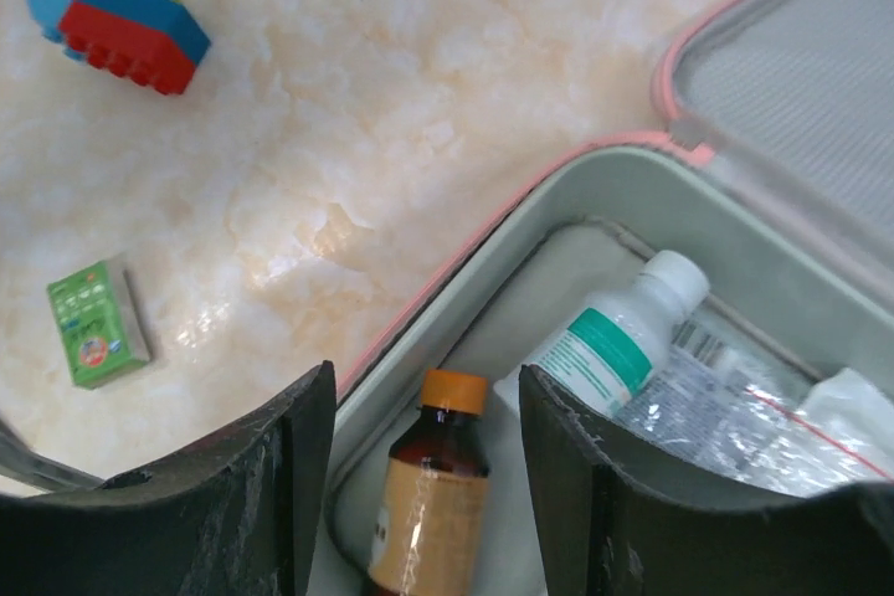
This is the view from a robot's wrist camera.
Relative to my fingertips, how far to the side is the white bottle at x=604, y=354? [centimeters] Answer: right by 7.0 cm
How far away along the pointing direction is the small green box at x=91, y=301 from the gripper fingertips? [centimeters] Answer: ~9.8 cm
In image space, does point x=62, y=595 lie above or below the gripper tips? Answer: below
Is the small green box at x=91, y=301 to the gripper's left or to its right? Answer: left
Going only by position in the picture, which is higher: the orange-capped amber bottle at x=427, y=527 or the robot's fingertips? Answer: the robot's fingertips
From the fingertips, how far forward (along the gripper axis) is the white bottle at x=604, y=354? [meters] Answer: ~0.044 m
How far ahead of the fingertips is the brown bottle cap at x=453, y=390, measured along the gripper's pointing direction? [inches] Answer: ~1.5 in
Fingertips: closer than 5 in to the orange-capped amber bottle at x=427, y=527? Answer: yep
